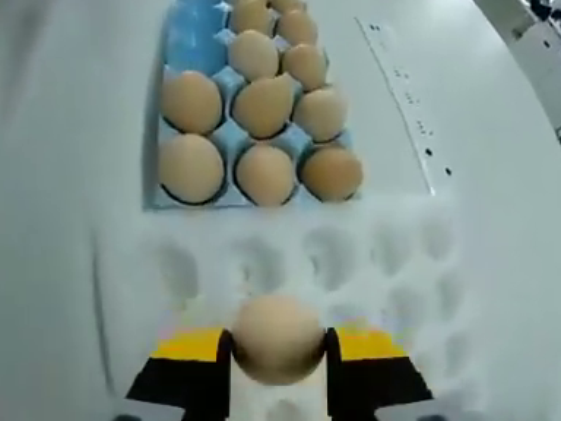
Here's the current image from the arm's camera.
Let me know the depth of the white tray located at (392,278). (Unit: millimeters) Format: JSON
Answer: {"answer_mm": 215}
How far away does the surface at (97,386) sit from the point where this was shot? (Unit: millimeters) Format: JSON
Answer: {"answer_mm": 153}
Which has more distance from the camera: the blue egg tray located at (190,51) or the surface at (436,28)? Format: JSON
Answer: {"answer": "surface at (436,28)"}
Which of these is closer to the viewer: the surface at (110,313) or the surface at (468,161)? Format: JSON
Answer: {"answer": "surface at (110,313)"}
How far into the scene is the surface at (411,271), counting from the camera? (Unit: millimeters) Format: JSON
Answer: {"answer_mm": 222}
